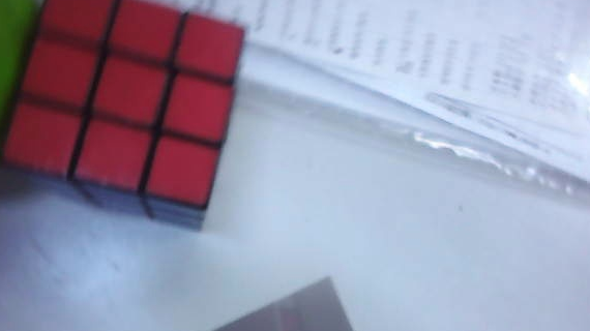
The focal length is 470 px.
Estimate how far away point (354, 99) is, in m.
0.20
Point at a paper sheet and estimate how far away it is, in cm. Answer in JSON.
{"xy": [494, 54], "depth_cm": 20.7}
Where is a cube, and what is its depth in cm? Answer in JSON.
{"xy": [197, 114], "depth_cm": 13.4}
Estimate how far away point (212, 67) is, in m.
0.14
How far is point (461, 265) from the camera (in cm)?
20.7
